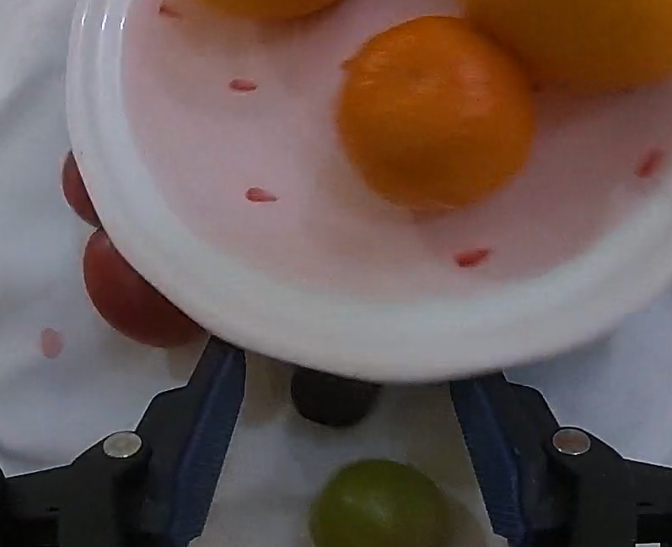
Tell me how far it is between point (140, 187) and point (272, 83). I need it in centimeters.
It comes to 4.9 centimeters.
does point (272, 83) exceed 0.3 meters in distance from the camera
No.
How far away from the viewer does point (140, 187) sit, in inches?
Roughly 5.1 inches.
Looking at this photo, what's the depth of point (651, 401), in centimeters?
Point (651, 401) sits about 10.3 centimeters away.
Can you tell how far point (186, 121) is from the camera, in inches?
I'd say 5.7 inches.
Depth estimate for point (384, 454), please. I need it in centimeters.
Looks like 12.4 centimeters.
